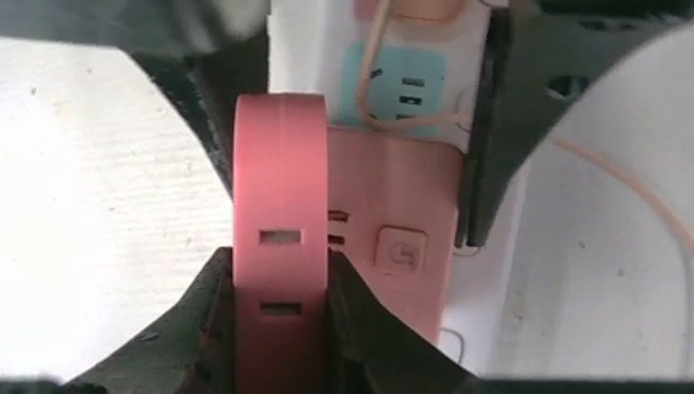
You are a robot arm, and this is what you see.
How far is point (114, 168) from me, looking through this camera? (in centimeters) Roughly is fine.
28 centimeters
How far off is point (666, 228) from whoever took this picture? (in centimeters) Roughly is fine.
25 centimeters
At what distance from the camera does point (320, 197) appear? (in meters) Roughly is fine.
0.12 meters
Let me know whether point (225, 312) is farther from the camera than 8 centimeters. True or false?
true
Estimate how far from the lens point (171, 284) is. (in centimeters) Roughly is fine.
28 centimeters
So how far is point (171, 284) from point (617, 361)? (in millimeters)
175 millimeters
